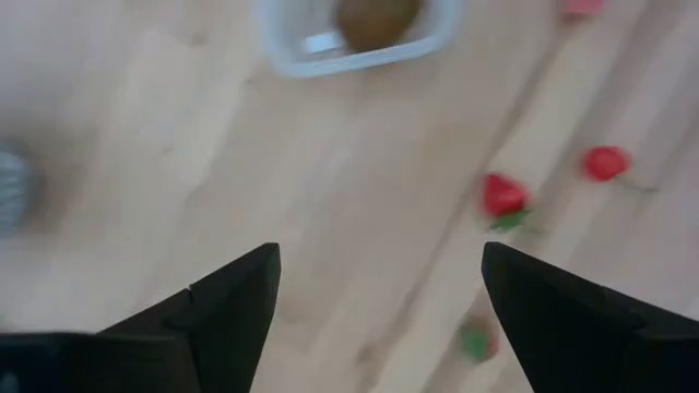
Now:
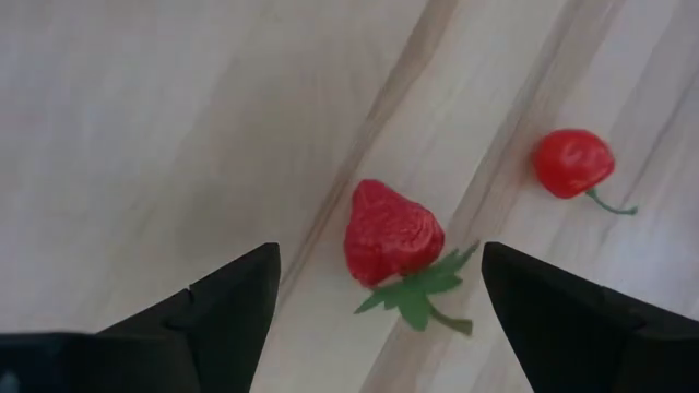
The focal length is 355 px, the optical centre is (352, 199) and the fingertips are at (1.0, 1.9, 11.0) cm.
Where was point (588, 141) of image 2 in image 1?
[610, 153]
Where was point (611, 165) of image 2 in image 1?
[624, 165]
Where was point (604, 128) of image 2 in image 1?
[632, 143]
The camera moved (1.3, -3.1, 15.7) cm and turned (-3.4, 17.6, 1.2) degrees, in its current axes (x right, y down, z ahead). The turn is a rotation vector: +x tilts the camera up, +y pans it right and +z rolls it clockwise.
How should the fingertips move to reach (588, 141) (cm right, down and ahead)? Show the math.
Same point in image 1: (610, 153)
Lens distortion: small
With the camera's turn undone = (610, 153) rotated by (3.4, -17.6, -1.2) degrees = (471, 136)
Shift in x = 471 - 588 = -117 px
Pixels from centre = 471 - 352 = 119 px
Depth = (focal length * move right - pixels from centre * move ahead) / shift = (355 * 1.3 - 119 * 15.7) / (-117) = (461.5 - 1868.3) / (-117) = -1406.8 / (-117) = 12.0 cm
Right of the camera = (x - centre x) * depth / focal length = (588 - 352) * 12.0 / 355 = 8.0 cm
Down from the camera = (y - centre y) * depth / focal length = (141 - 199) * 12.0 / 355 = -2.0 cm
Offset = (right, down, depth) - fingertips = (8.0, -2.0, 12.0) - (1.0, 1.9, 11.0) = (7.0, -3.9, 1.0) cm
Is that point where the fingertips would close? no
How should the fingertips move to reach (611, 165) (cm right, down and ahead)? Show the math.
Same point in image 1: (624, 165)
Lens distortion: small
With the camera's turn undone = (624, 165) rotated by (3.4, -17.6, -1.2) degrees = (481, 147)
Shift in x = 481 - 611 = -130 px
Pixels from centre = 481 - 352 = 129 px
Depth = (focal length * move right - pixels from centre * move ahead) / shift = (355 * 1.3 - 129 * 15.7) / (-130) = (461.5 - 2025.3) / (-130) = -1563.8 / (-130) = 12.0 cm
Right of the camera = (x - centre x) * depth / focal length = (611 - 352) * 12.0 / 355 = 8.8 cm
Down from the camera = (y - centre y) * depth / focal length = (165 - 199) * 12.0 / 355 = -1.1 cm
Offset = (right, down, depth) - fingertips = (8.8, -1.1, 12.0) - (1.0, 1.9, 11.0) = (7.8, -3.0, 1.0) cm
Is that point where the fingertips would close? no
